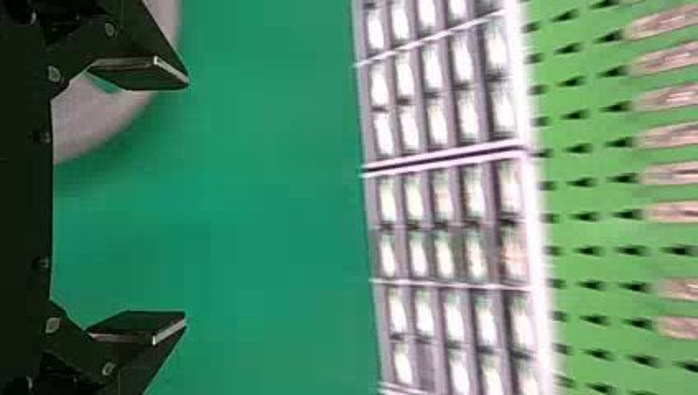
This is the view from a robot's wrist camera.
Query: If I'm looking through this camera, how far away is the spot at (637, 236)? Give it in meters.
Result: Around 0.478 meters
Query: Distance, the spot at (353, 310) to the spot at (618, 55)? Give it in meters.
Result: Around 0.512 meters
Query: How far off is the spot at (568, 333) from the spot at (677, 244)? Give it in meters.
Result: Around 0.187 meters
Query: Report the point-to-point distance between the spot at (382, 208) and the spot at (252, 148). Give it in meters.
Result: Around 0.212 meters
